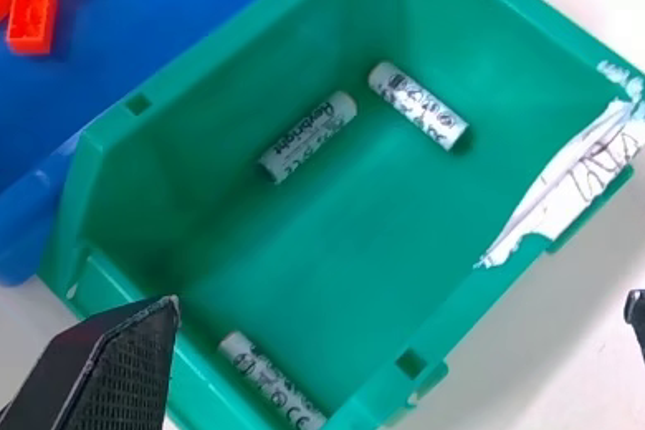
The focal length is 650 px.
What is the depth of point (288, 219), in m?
0.26
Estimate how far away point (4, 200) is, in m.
0.19
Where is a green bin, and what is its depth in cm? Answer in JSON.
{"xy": [200, 194], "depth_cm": 23.9}
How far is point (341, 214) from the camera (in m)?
0.26
